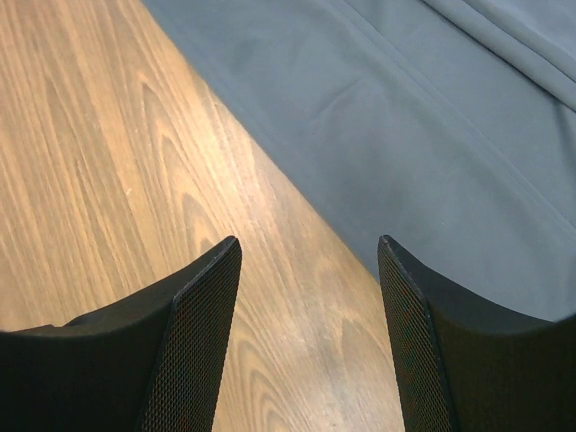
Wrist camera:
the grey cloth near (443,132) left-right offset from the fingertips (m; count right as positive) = 0.081
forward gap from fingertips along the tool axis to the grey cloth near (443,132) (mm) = 103
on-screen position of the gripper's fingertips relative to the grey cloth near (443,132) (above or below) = below
